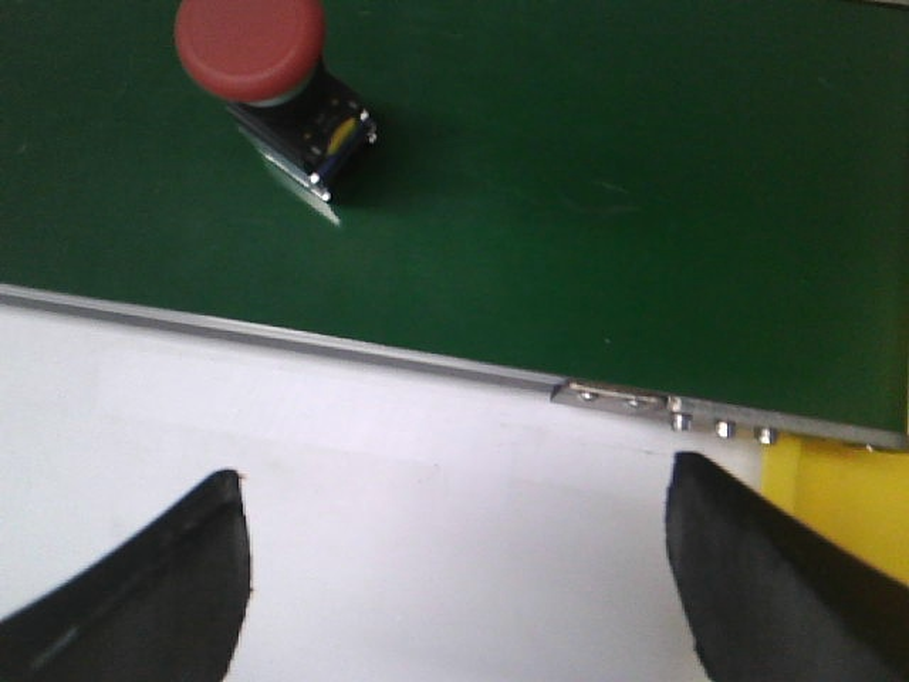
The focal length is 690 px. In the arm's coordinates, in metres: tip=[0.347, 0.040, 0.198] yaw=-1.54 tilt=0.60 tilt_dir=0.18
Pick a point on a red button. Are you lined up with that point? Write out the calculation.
Red button: pixel (247, 50)
Spot straight below the gripper: (505, 502)
Error right in the picture ≈ -0.050 m
Error up in the picture ≈ 0.107 m
Picture right, in the arm's axes = (cos(yaw), sin(yaw)) = (cos(-1.54), sin(-1.54)) = (0.031, -1.000)
Picture up, in the arm's axes = (-sin(yaw), cos(yaw)) = (1.000, 0.031)
Move = error right × picture right + error up × picture up = -0.050 × (0.031, -1.000) + 0.107 × (1.000, 0.031) = (0.105, 0.053) m
Goal = tip + move = (0.347, 0.040) + (0.105, 0.053) = (0.452, 0.093) m
Distance to move = √(0.105² + 0.053²) = 0.118 m
Lined up (within 0.02 m)? 0.118 ≥ 0.02, so no
